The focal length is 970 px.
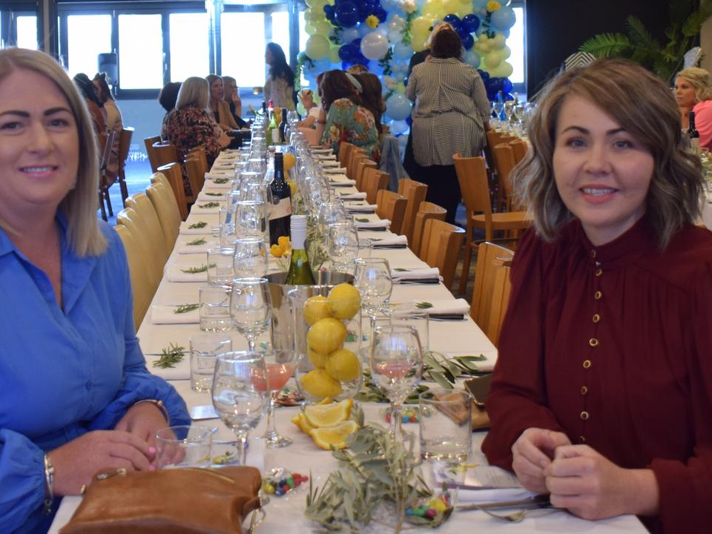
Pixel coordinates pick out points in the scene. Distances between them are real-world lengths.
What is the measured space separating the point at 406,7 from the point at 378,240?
27.8 ft

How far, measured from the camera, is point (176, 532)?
1282mm

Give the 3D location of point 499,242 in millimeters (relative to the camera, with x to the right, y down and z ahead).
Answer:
(1050, -182, 7181)

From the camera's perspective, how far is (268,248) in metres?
3.86

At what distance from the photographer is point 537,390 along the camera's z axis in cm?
191

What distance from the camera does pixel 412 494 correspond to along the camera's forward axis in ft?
4.90

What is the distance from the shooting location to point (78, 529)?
128 cm

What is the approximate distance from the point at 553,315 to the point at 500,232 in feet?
23.9

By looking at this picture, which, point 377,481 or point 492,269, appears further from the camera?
point 492,269

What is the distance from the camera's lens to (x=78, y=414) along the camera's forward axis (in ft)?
6.19

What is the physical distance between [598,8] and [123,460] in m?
14.3

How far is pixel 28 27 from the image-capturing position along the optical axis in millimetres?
15963

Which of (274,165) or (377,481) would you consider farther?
(274,165)

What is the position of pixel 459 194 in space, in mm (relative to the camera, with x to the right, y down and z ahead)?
(937, -656, 8878)

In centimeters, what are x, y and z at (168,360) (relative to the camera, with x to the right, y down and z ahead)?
(-47, 24, 245)

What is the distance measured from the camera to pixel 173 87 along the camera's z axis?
11644 millimetres

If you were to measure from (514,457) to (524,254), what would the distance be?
0.51m

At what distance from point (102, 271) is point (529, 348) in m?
0.90

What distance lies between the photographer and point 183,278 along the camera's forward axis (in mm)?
3460

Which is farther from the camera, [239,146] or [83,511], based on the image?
[239,146]

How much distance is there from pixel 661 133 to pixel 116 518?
1.16 m

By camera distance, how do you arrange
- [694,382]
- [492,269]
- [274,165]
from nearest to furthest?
1. [694,382]
2. [492,269]
3. [274,165]

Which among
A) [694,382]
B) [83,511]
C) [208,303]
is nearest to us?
[83,511]
